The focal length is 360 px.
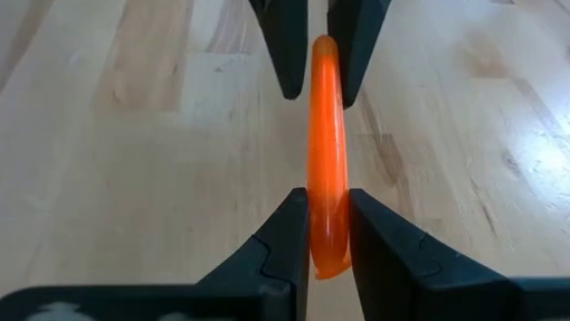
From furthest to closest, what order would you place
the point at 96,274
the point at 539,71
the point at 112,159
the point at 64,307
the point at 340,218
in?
1. the point at 539,71
2. the point at 112,159
3. the point at 96,274
4. the point at 340,218
5. the point at 64,307

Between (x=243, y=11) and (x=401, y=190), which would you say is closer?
(x=401, y=190)

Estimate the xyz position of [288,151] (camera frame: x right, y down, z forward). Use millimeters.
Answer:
(2, -5, 179)

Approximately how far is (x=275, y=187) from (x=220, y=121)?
0.155 feet

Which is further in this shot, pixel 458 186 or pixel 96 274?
pixel 458 186

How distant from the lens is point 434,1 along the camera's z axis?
28.2cm

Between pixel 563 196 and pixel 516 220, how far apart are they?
3.5 cm

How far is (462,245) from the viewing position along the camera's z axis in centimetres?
15.6

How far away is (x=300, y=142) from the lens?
0.183m

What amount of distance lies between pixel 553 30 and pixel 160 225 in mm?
317

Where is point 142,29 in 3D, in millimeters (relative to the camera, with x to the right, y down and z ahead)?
(-88, -81, 225)

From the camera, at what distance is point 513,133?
0.200 metres

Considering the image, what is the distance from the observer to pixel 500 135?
198mm

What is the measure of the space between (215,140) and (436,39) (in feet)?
0.575

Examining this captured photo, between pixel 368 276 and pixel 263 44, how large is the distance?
0.178 metres

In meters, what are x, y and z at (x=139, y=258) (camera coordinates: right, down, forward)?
(-0.056, 0.038, 0.143)

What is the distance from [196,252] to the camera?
0.479ft

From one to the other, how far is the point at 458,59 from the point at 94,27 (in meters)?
0.234

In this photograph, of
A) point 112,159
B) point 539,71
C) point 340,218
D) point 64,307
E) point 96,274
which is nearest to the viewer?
point 64,307

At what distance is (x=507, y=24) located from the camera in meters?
0.272

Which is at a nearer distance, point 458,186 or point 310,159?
point 310,159

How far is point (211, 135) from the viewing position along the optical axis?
0.180 metres

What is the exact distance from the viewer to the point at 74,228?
0.148 metres
